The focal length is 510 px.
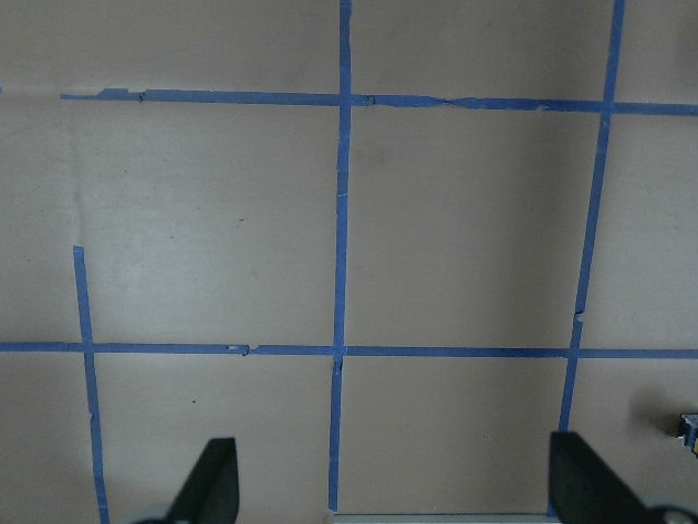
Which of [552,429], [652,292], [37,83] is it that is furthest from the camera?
[552,429]

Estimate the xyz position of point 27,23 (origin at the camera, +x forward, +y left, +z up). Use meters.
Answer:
(0.438, 0.276, 0.204)

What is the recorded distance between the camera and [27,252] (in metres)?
0.485

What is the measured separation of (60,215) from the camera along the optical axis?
18.79 inches

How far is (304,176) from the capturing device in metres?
0.474

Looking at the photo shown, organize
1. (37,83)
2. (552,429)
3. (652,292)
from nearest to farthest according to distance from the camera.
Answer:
(37,83), (652,292), (552,429)

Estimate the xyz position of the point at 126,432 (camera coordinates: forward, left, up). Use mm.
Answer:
(531, 229, -176)

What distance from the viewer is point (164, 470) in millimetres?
543

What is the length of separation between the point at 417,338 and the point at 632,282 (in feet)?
0.715

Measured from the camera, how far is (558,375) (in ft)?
1.727

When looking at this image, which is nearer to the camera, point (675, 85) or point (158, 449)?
point (675, 85)

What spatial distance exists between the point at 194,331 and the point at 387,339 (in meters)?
0.191

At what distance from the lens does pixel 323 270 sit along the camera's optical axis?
1.624 feet

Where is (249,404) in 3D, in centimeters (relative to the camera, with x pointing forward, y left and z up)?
(52.7, 10.2, -14.5)

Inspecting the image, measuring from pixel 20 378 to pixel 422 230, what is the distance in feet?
1.395

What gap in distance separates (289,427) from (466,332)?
0.678 feet

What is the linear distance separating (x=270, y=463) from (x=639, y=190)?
0.458 meters

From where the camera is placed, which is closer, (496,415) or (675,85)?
(675,85)

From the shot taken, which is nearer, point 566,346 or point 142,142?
point 142,142

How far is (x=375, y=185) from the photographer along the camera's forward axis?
47.7cm

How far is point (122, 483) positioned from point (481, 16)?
581 millimetres

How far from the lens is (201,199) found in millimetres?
476

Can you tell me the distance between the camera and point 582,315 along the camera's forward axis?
0.512 metres
